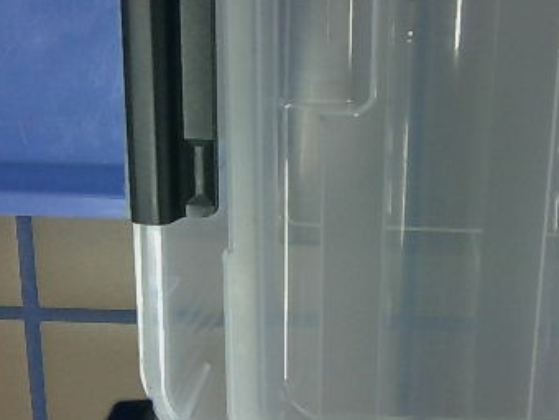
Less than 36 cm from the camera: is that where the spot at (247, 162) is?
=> Yes
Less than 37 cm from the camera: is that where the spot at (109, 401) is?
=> No
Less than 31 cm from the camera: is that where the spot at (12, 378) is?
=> No
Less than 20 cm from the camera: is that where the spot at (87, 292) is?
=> No
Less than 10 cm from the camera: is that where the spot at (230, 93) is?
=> No
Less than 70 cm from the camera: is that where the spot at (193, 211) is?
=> Yes
